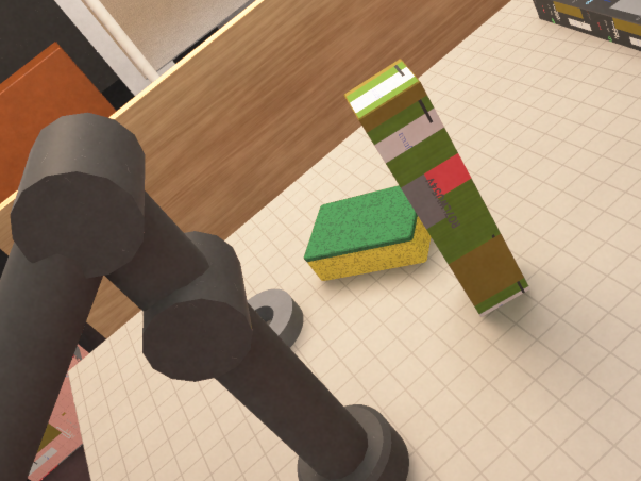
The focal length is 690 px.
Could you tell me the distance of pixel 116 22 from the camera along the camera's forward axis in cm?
166.9

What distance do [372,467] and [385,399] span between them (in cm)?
8.2

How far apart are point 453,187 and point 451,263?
0.203 ft

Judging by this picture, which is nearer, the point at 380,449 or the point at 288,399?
the point at 288,399

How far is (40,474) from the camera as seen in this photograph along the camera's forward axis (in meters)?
1.744

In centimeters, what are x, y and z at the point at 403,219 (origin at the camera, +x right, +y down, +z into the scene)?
(7.1, -1.8, 58.4)

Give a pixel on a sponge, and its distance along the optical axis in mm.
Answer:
(366, 235), 596 mm

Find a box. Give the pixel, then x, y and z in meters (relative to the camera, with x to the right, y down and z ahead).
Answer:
(437,184), at (0.075, -0.036, 0.439)

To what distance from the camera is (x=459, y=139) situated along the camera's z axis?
680 millimetres

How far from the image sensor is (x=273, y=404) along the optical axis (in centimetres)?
39.1

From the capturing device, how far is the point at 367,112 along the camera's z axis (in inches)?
15.84

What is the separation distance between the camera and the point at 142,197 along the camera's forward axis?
307mm

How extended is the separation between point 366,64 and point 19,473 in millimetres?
830

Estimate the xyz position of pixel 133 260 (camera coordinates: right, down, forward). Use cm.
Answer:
(-8.6, 0.9, 31.8)

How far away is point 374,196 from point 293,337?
0.147 meters

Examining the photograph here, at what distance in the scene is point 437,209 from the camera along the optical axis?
450 mm

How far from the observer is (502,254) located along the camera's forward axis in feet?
1.588
